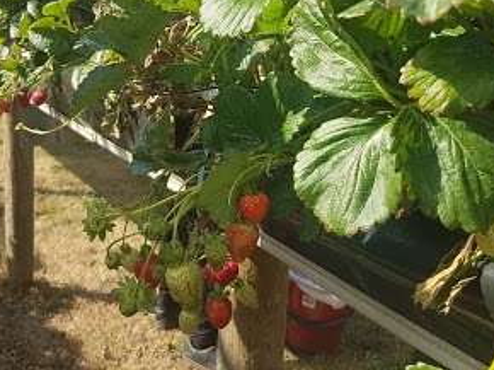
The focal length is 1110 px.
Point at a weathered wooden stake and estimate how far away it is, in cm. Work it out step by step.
Location: (19, 202)
Opposite edges: (16, 103), (21, 290)
Apparent size = sqrt((21 - 16)**2 + (290 - 103)**2) = 187 px
Physical size ~ 68.7 cm
Depth = focal length * physical size / apparent size = 1110 * 68.7 / 187 = 407.8 cm
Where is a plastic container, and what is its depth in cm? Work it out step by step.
Location: (314, 317)
Opposite edges: (300, 275), (324, 353)
Apparent size = sqrt((324 - 300)**2 + (353 - 275)**2) = 82 px
Physical size ~ 26.6 cm
Depth = focal length * physical size / apparent size = 1110 * 26.6 / 82 = 360.1 cm
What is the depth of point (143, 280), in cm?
188.0
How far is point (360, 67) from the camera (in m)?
1.637
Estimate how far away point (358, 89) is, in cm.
164.4
